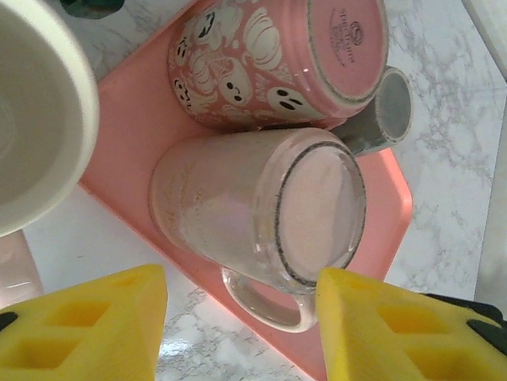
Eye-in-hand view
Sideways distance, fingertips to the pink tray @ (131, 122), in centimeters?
left by 7.5 cm

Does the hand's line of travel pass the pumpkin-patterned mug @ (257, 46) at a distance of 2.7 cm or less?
nope

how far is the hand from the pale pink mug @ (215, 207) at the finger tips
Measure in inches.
3.0 in

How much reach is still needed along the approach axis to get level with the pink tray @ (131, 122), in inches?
5.4 in

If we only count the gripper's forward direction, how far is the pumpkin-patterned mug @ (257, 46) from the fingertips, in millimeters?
104 mm

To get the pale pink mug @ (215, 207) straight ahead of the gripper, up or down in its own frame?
down

